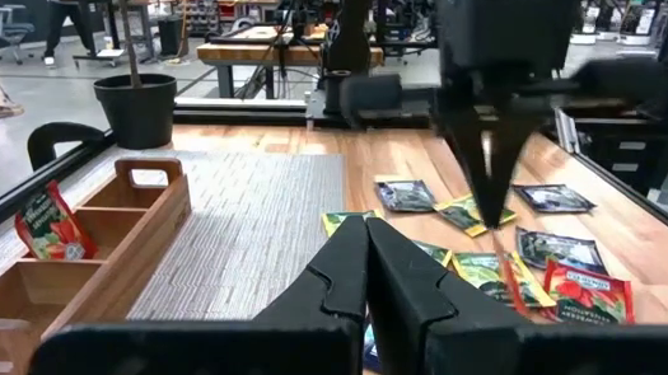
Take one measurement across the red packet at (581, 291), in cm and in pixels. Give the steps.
Actual size ≈ 6.8 cm
Edges: (546, 289), (631, 296)
Apparent size = √((631 − 546)² + (296 − 289)²) = 85 px
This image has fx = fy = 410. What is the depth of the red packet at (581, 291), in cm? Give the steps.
Distance from the camera = focal length × actual size ÷ apparent size = 410 × 6.8 ÷ 85 = 32.8 cm
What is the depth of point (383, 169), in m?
0.584
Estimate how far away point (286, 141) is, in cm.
68.3
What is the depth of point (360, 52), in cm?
68.1
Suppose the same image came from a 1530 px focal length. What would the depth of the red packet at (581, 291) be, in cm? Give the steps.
Distance from the camera = focal length × actual size ÷ apparent size = 1530 × 6.8 ÷ 85 = 122.4 cm
